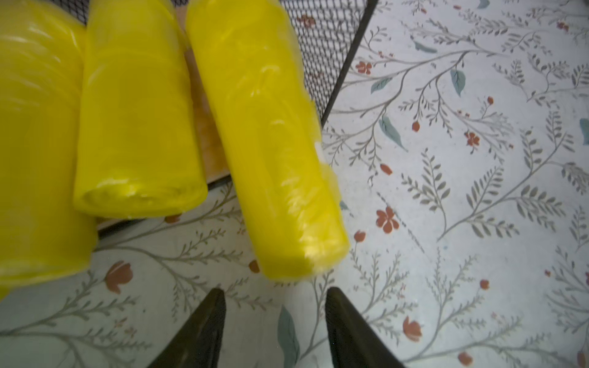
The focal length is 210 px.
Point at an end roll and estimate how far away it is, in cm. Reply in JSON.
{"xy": [271, 143], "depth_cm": 8.4}
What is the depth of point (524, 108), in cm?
17.3
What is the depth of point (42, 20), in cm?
10.8
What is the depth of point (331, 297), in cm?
9.0
